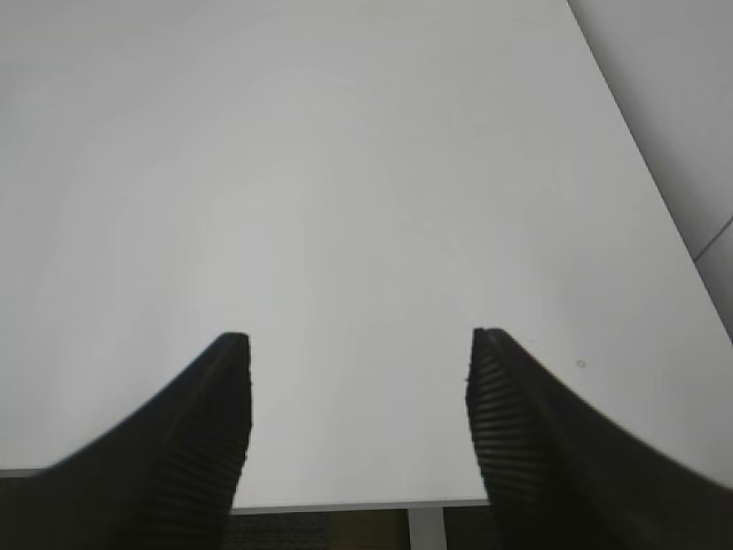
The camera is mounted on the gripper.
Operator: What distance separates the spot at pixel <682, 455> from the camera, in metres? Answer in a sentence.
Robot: The camera sees the spot at pixel <682, 455> at a depth of 0.358 m.
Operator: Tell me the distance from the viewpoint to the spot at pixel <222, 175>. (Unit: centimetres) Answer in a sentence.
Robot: Looking through the camera, the spot at pixel <222, 175> is about 46.2 cm away.
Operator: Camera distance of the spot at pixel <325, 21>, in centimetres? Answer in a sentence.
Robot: Looking through the camera, the spot at pixel <325, 21> is about 60.4 cm away.
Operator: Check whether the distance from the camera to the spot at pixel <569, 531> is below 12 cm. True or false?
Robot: True
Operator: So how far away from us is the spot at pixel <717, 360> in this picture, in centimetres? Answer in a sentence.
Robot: The distance between the lens and the spot at pixel <717, 360> is 40.1 cm.
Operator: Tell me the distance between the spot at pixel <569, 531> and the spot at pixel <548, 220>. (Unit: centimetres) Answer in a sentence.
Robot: The actual distance between the spot at pixel <569, 531> and the spot at pixel <548, 220> is close to 41.8 cm.
